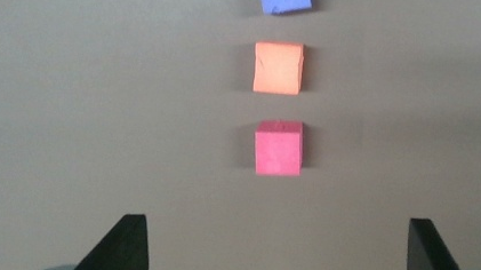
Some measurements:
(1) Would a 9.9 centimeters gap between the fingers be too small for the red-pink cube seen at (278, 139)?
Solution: No.
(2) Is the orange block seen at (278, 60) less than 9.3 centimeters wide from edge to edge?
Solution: Yes.
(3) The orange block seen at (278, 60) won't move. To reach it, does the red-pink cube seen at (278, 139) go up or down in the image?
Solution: up
